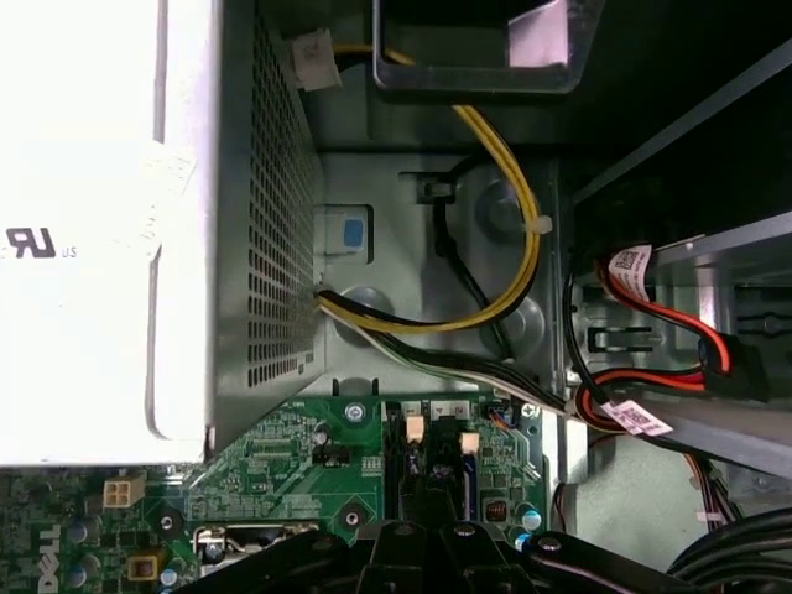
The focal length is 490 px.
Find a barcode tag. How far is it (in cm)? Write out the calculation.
Location: (628, 266)
Opposite edges: (609, 270), (645, 272)
Span in pixels = √((645 − 609)² + (272 − 270)²) = 36 px
Actual span ≈ 1.2 cm
Depth = focal length × actual span ÷ span in pixels = 490 × 1.2 ÷ 36 = 16.3 cm
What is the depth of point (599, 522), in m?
0.222
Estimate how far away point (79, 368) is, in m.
0.063
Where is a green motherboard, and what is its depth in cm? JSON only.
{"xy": [97, 531], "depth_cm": 19.6}
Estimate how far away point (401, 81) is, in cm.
7.0
